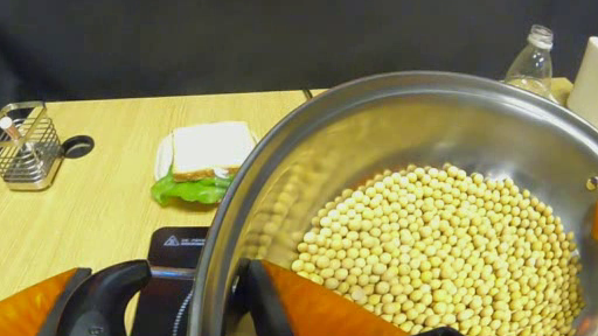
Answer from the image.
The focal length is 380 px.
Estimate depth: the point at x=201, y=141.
46.2cm
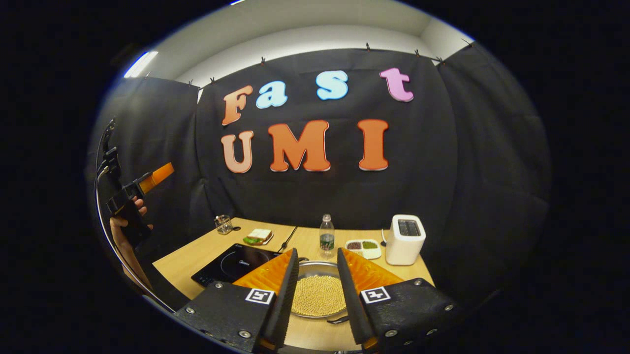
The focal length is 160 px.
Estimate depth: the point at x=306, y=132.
79.0cm
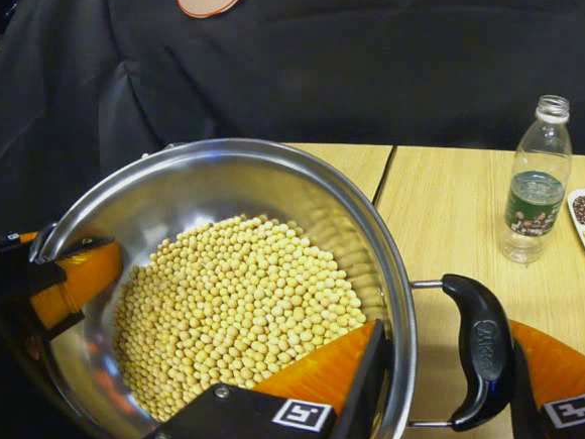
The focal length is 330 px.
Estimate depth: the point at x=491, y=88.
43.9cm
